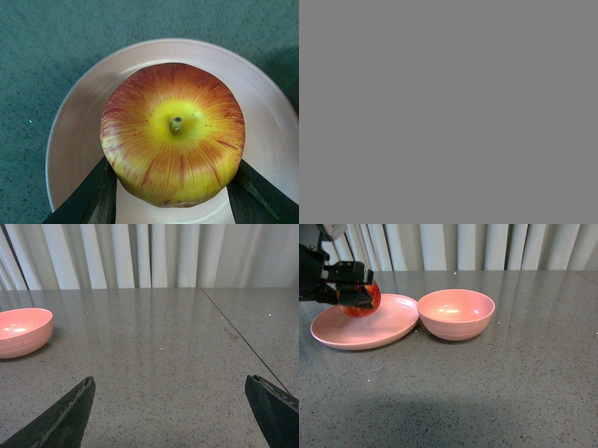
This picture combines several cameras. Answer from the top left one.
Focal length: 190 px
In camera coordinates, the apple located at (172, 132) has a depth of 81 mm.
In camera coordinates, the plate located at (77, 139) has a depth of 161 mm.
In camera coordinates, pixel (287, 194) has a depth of 142 mm.
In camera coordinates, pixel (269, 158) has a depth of 158 mm.
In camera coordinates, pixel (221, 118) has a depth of 80 mm.
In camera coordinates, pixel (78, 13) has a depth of 238 mm.
